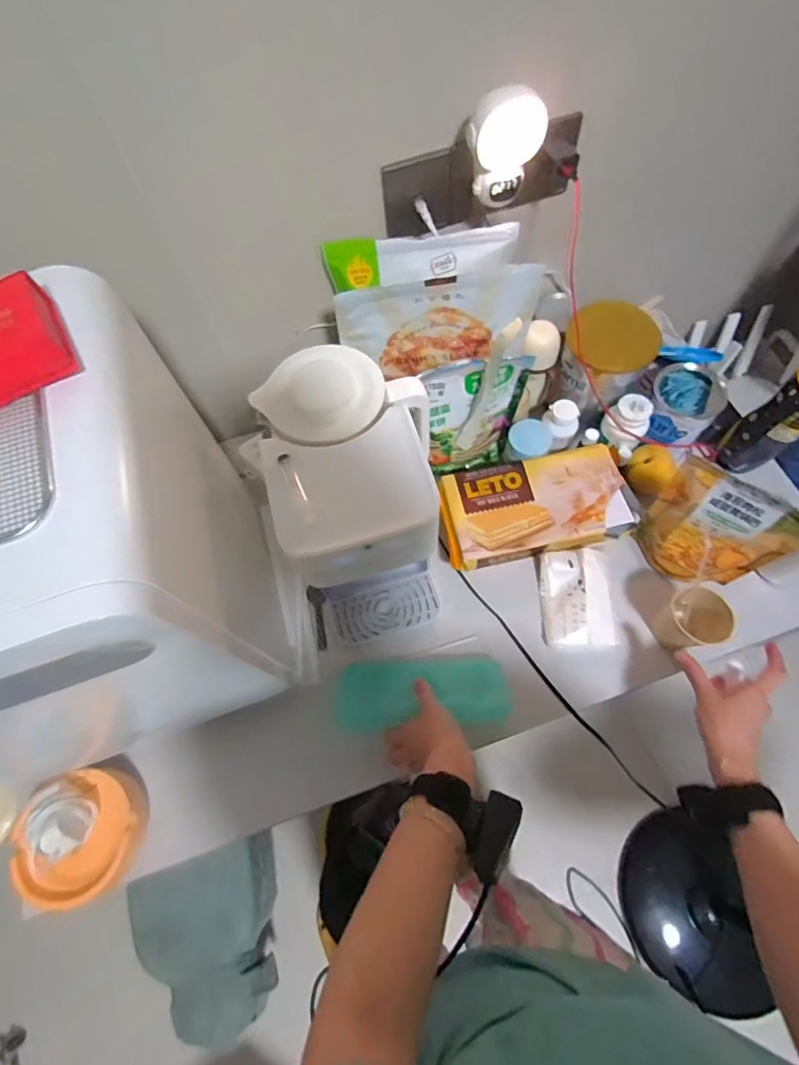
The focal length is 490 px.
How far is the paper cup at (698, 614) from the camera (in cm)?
63.8
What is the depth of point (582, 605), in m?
0.685
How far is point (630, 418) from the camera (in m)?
0.705
